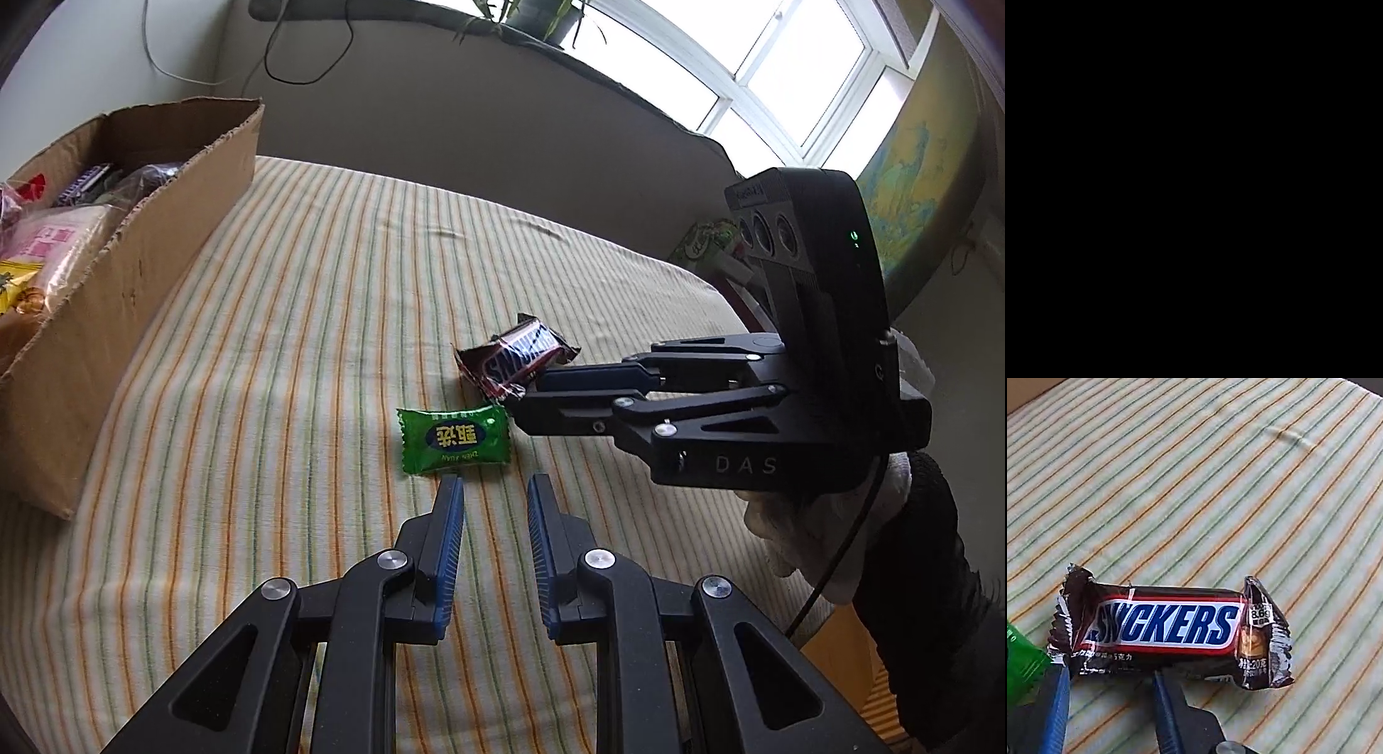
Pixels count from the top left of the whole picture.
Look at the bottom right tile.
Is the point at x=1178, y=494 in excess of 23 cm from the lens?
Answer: No
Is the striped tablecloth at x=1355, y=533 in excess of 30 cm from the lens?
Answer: No
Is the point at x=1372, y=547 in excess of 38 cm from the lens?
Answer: No
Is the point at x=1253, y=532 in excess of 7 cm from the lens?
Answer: Yes
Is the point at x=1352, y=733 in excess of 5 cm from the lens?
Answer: Yes
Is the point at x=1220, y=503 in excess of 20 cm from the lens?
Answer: No
